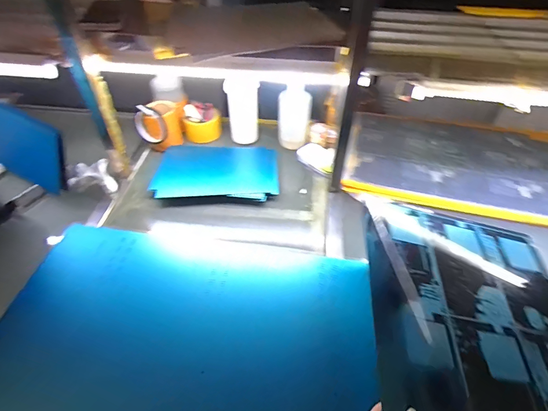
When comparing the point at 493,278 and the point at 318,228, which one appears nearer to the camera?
the point at 493,278

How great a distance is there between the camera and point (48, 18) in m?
0.529

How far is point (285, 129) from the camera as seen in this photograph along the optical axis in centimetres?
88.2

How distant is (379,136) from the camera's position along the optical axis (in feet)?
3.157

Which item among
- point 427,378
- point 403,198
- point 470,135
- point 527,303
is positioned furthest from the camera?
point 470,135

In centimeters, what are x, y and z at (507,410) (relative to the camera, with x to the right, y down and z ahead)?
(30.0, 26.4, 44.8)

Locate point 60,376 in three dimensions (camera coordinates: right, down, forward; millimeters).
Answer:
(-329, 264, 539)

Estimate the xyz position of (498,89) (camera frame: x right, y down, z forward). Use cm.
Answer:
(38.5, -19.9, 60.0)

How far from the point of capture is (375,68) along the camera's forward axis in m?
0.628

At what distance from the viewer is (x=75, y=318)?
0.560 meters

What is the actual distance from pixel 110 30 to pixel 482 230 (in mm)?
804

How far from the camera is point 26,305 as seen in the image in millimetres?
538

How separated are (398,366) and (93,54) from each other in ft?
2.355

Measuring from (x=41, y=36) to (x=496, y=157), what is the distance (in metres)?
1.018

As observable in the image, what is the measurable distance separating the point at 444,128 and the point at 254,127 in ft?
1.784

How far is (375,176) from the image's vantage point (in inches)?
33.17

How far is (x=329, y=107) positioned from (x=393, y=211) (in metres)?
0.418

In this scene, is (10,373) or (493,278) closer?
(10,373)

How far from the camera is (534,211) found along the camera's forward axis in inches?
30.17

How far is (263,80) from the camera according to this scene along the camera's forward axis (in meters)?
0.850

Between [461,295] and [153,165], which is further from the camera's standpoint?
[153,165]

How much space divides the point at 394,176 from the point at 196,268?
1.686 feet

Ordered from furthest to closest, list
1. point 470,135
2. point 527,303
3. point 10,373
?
point 470,135 → point 527,303 → point 10,373
